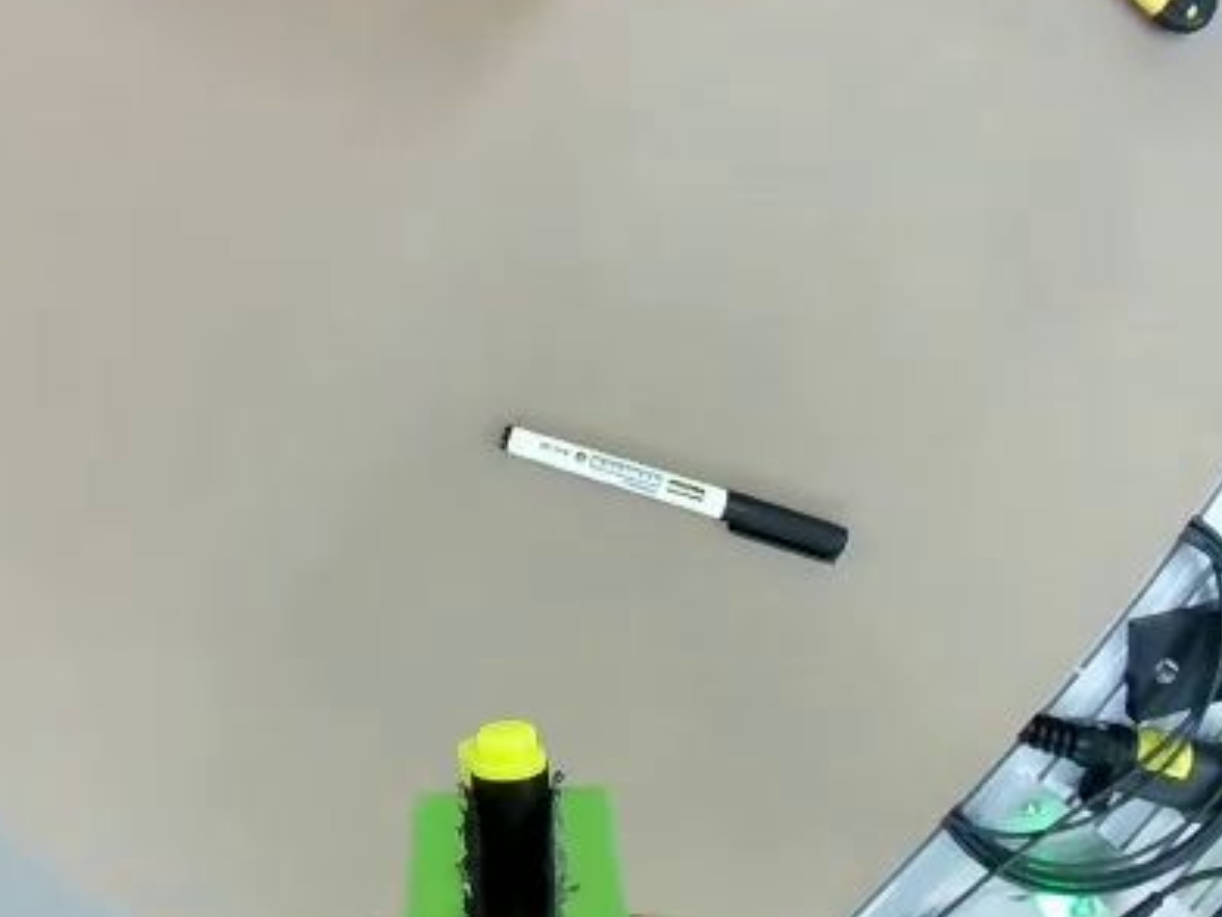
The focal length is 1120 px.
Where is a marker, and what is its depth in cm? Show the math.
Pixel: (746, 516)
Edges: (503, 435), (843, 548)
Apparent size = sqrt((843 - 503)^2 + (548 - 435)^2) = 358 px
True size ≈ 13.9 cm
Depth = focal length * true size / apparent size = 1120 * 13.9 / 358 = 43.5 cm
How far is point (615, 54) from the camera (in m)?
0.387
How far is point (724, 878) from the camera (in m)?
0.475
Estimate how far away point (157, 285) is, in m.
0.420
